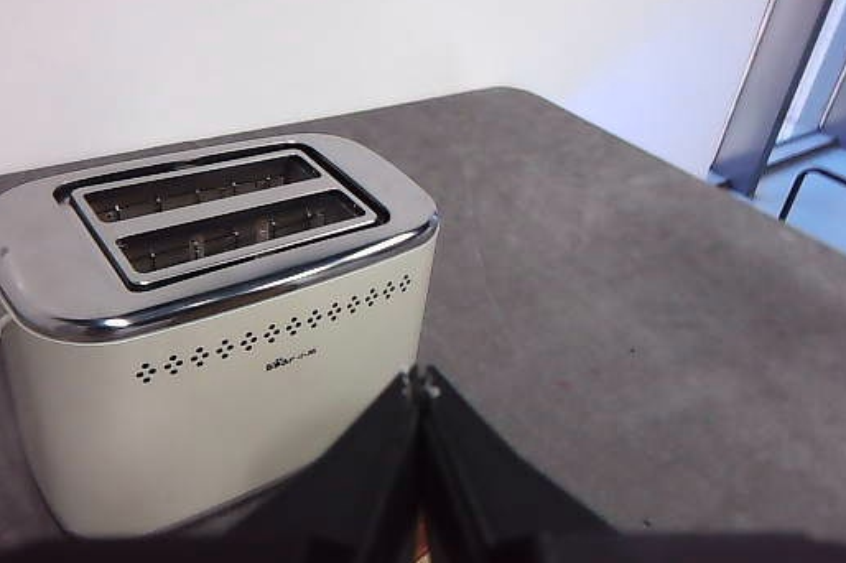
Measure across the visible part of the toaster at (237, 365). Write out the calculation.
True size ≈ 21.6 cm
Edges: (190, 151), (264, 485)
Size in pixels = √((264 - 190)² + (485 - 151)²) = 342 px
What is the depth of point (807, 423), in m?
0.618
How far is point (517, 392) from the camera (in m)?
0.602
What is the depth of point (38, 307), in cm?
34.8
